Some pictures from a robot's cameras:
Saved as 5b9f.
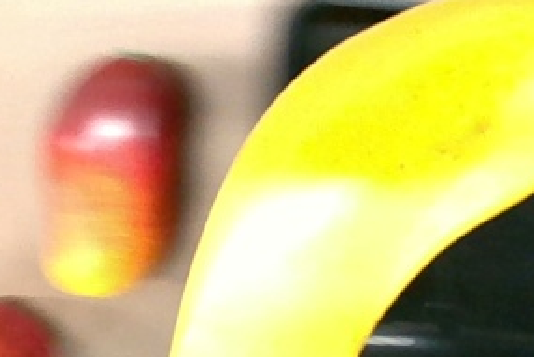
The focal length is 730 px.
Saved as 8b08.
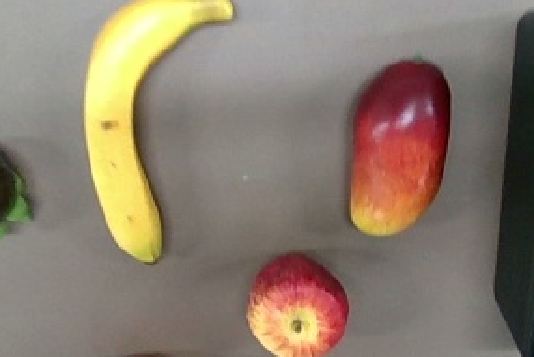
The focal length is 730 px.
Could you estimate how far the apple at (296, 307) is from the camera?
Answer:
0.482 m.
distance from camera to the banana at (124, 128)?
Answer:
0.467 m.
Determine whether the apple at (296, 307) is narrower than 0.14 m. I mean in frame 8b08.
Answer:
Yes.
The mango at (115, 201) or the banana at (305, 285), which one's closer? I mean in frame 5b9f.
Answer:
The banana.
